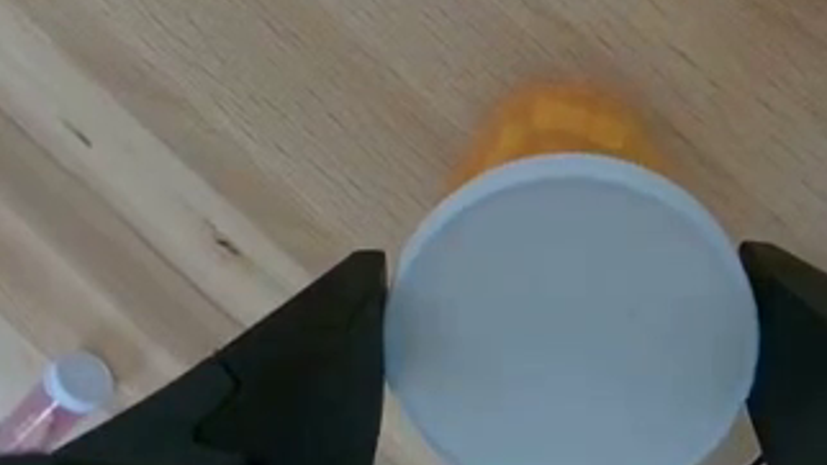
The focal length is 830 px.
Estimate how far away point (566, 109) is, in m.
0.144
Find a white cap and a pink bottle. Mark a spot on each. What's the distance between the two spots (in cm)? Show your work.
White cap: at (574, 327), depth ≈ 9.2 cm
Pink bottle: at (70, 394), depth ≈ 34.0 cm
Offset across the image ≈ 19.6 cm
Depth offset = 34.0 - 9.2 = 24.8 cm
Straight-line distance = sqrt(offset across the image^2 + depth offset^2) = sqrt(19.6^2 + 24.8^2) = 31.6 cm
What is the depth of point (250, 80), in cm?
16.5
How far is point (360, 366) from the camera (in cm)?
9.5
